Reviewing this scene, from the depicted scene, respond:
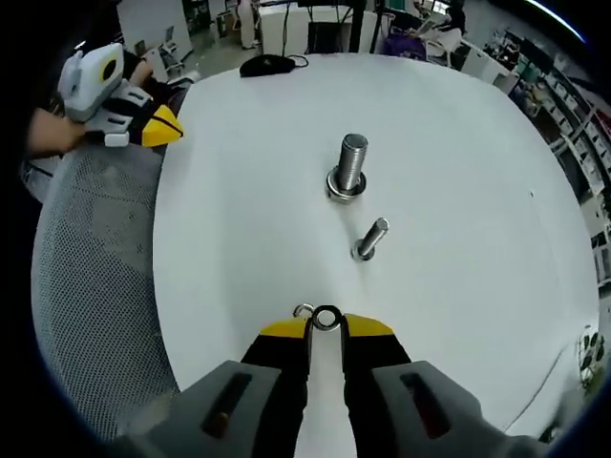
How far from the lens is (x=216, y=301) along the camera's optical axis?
154 mm

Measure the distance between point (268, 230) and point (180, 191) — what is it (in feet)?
0.419

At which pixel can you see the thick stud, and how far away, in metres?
[349, 164], 0.147 metres

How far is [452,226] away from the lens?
0.599 feet

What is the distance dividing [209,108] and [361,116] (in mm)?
250

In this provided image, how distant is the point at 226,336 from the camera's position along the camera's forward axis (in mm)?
142

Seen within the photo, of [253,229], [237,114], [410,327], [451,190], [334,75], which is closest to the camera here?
[410,327]

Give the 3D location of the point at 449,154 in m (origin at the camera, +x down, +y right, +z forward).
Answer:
(-0.104, 0.186, 0.225)

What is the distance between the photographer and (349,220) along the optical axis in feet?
0.603

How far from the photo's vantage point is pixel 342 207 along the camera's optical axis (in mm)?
189

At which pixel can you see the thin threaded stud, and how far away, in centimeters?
[368, 239], 13.8 centimeters

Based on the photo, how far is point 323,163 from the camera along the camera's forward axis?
209mm

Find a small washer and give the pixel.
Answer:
(326, 318)

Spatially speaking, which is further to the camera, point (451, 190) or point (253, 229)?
point (451, 190)

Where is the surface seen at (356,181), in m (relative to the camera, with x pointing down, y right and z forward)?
(-0.040, 0.035, 0.169)

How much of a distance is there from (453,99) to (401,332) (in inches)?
18.28

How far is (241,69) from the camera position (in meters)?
0.291

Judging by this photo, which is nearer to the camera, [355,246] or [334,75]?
[355,246]

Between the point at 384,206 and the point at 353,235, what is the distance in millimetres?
45

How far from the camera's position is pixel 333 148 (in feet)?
0.717
